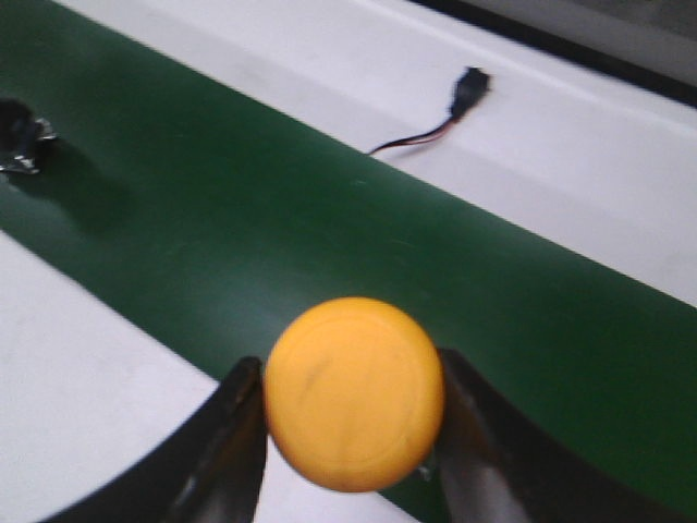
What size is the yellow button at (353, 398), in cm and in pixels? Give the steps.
True size ≈ 3.6 cm
Opposite edges: (353, 298), (353, 490)
Size in the image = 490 - 298 = 192 px
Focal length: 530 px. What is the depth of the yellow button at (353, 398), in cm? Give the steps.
Distance = focal length × true size / size in the image = 530 × 3.6 / 192 = 9.9 cm
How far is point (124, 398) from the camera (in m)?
0.341
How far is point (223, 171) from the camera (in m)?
0.317
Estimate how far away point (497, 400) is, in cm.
9.0
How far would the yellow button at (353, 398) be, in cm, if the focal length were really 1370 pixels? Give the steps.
Distance = focal length × true size / size in the image = 1370 × 3.6 / 192 = 25.7 cm
